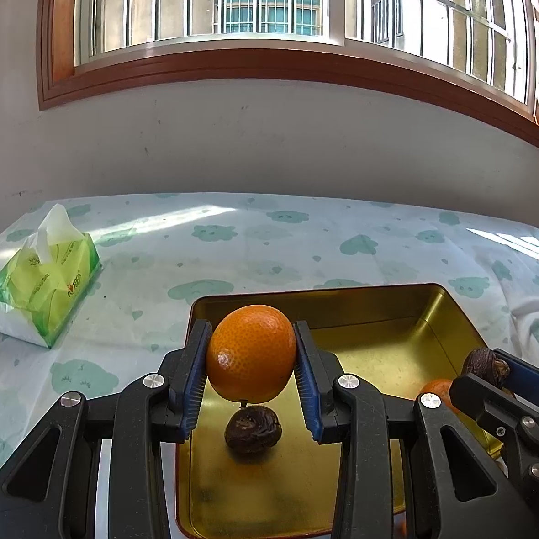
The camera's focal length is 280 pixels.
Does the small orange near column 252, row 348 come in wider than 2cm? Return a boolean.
true
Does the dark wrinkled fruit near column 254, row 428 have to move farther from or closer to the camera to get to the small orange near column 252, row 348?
closer
